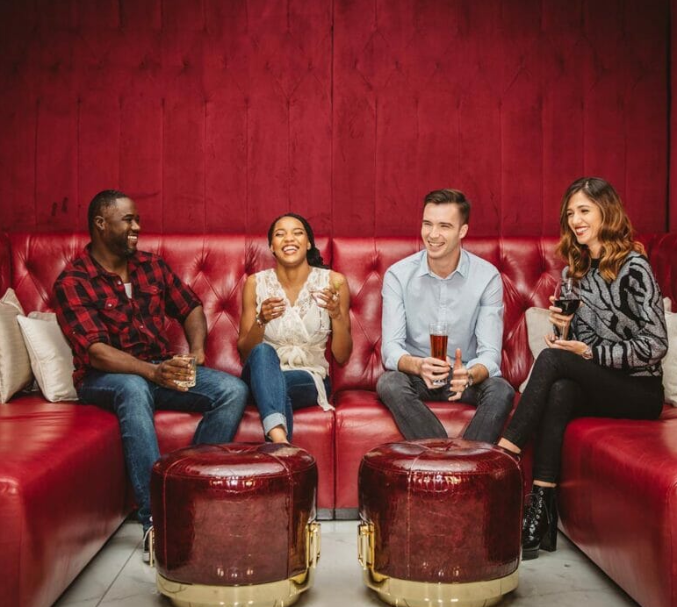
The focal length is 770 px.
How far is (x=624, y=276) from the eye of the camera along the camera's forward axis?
104 inches

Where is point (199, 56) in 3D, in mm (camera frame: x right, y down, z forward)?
(-663, -1182, 3657)

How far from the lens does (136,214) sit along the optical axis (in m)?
3.04

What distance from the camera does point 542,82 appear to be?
371 centimetres

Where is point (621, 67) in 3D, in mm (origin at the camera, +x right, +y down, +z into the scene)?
(1371, -1148, 3718)

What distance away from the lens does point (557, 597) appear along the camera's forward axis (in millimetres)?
2144

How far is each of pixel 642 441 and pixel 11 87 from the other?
316 centimetres

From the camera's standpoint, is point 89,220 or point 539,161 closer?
point 89,220

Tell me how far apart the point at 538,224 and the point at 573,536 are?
174cm

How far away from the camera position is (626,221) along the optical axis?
2.71 metres

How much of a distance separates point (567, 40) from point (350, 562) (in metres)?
2.68

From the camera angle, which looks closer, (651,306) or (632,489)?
(632,489)

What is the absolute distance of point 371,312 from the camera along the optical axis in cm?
329

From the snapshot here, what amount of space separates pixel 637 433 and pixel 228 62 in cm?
252

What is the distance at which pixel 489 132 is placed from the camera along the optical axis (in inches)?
146

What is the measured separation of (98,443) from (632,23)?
123 inches

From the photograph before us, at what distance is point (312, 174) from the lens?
370 centimetres

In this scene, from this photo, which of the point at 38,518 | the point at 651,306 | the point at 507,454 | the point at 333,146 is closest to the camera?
the point at 38,518

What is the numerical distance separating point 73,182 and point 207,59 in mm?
875

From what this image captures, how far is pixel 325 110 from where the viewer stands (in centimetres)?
368

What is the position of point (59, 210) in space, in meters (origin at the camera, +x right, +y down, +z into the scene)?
(-1.34, -0.45, 3.67)

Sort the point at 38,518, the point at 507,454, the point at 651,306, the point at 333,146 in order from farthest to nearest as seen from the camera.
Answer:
the point at 333,146, the point at 651,306, the point at 507,454, the point at 38,518

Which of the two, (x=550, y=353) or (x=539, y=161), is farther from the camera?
(x=539, y=161)
